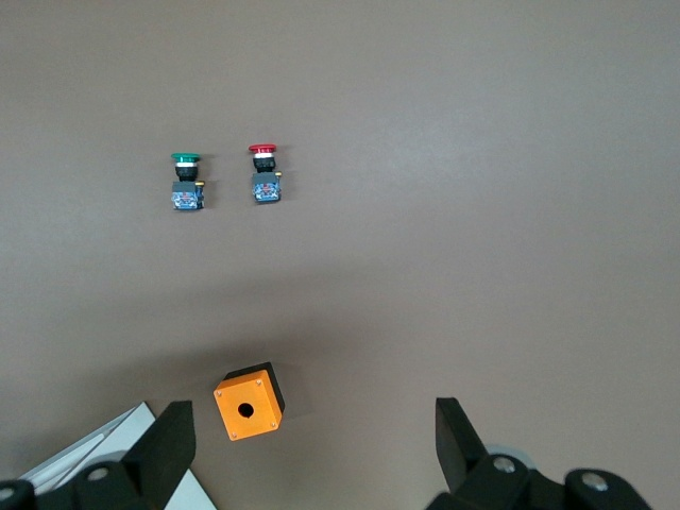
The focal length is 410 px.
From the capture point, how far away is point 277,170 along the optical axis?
1.926ft

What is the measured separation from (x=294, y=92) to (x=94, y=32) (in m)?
0.295

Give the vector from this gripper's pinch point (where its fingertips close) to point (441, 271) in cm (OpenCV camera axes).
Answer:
(15.4, -3.8, 43.1)

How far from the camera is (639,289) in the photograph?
585 mm

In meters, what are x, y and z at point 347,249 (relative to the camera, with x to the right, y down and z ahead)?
(0.008, -0.011, 0.597)

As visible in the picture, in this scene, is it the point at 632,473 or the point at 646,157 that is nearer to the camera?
the point at 646,157

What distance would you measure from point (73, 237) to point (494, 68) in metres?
0.653

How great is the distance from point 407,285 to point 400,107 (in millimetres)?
251

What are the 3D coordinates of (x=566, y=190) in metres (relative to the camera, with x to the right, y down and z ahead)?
(0.314, -0.093, 0.573)

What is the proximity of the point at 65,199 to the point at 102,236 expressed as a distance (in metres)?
0.076

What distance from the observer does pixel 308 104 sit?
1.883 feet

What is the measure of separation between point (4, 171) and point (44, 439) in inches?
16.63

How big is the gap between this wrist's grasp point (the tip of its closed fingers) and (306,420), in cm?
50.8

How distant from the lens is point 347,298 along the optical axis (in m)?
0.606

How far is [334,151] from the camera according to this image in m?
0.581

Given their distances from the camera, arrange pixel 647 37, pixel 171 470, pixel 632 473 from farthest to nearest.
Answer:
pixel 632 473, pixel 647 37, pixel 171 470

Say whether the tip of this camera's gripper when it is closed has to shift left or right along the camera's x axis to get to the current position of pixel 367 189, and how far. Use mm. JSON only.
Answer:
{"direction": "right", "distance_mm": 46}

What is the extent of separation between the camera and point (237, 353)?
24.53 inches

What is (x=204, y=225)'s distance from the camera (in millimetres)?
601

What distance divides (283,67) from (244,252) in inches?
10.46

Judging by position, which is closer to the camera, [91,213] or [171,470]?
[171,470]

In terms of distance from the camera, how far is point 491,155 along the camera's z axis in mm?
571

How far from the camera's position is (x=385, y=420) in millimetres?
627

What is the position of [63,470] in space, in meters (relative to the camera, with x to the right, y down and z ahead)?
(-0.370, 0.283, 0.539)

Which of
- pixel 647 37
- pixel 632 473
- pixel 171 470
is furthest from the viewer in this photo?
pixel 632 473

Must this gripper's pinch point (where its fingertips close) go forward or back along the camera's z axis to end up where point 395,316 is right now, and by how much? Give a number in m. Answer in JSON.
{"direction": "forward", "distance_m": 0.442}
